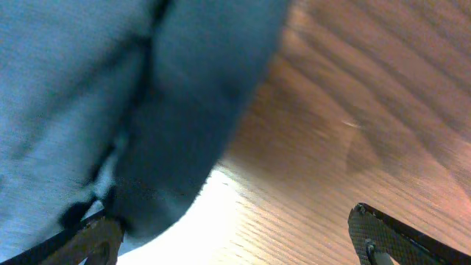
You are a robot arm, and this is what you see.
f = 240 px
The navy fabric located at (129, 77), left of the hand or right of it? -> left
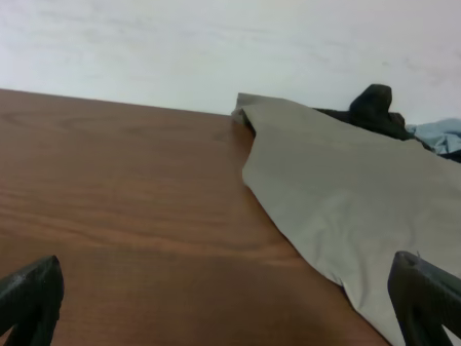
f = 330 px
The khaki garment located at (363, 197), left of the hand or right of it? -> right
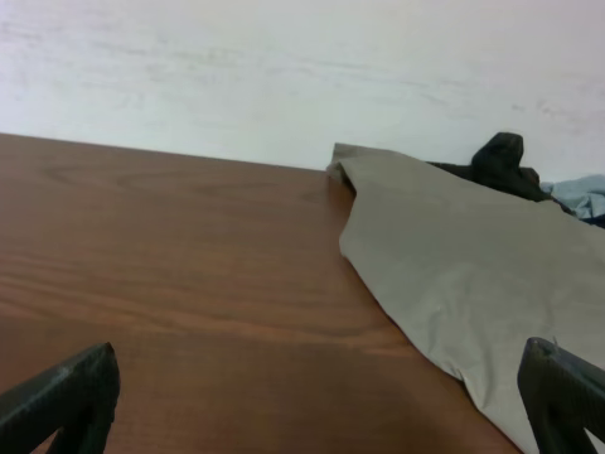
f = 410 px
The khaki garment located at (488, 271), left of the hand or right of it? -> right
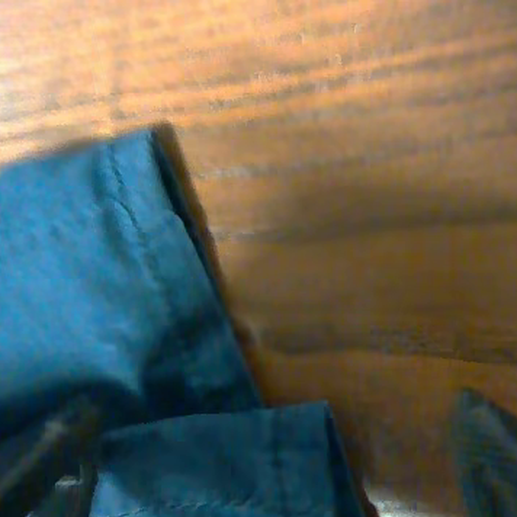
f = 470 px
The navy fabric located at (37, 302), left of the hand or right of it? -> left
